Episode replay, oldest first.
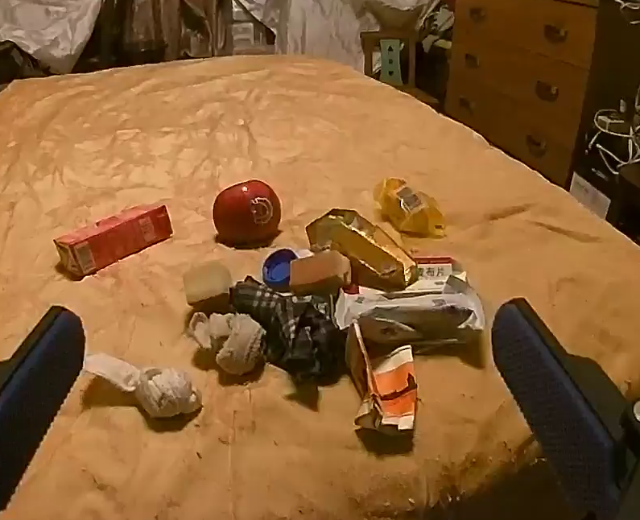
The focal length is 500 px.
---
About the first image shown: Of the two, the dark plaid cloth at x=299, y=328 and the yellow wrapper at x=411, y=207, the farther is the yellow wrapper.
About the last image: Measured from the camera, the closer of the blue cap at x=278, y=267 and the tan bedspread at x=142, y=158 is the blue cap.
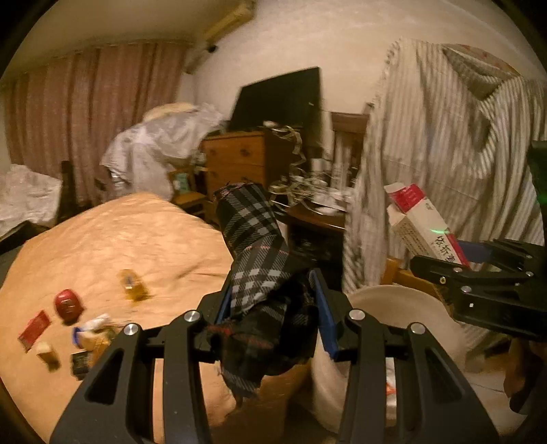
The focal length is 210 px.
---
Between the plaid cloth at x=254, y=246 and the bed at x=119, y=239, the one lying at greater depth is the bed.
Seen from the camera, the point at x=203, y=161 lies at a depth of one hundred seventy-eight centimetres.
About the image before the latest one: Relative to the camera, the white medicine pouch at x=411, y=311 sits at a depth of forty-one centimetres.
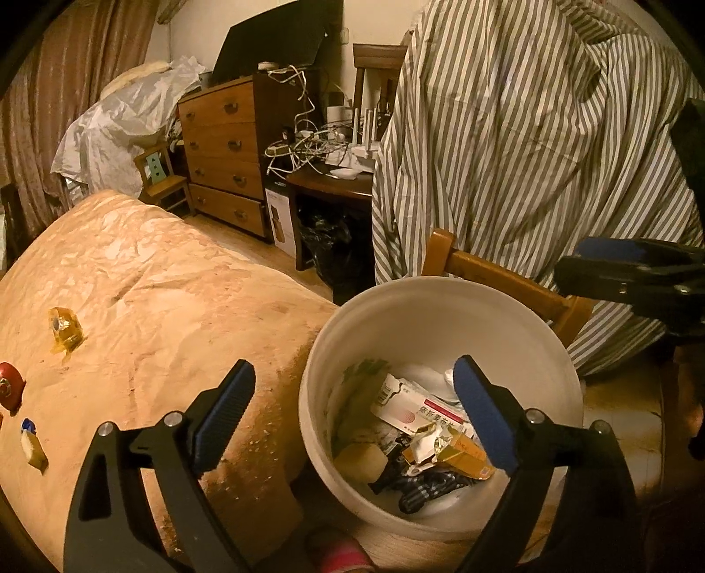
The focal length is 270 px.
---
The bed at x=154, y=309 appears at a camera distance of twenty-six centimetres.
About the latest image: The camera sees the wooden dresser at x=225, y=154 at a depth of one hundred nine centimetres.
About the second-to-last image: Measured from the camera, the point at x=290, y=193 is one hundred thirteen centimetres away.
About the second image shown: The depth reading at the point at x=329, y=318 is eight centimetres.
